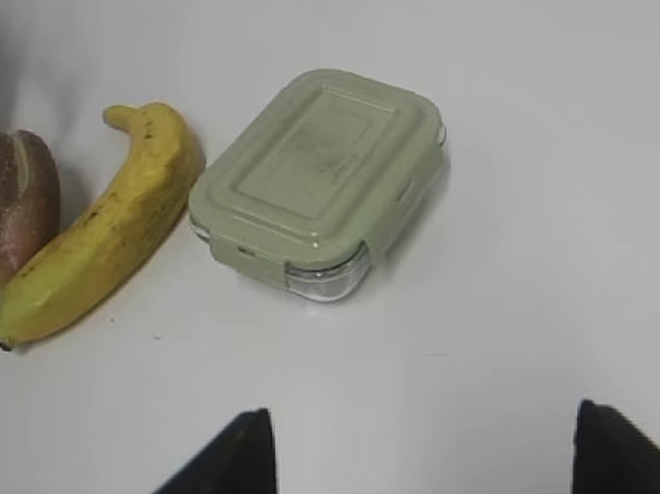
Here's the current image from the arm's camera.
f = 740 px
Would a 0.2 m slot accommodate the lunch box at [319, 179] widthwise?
yes
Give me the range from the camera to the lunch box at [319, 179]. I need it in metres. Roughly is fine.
0.40 m
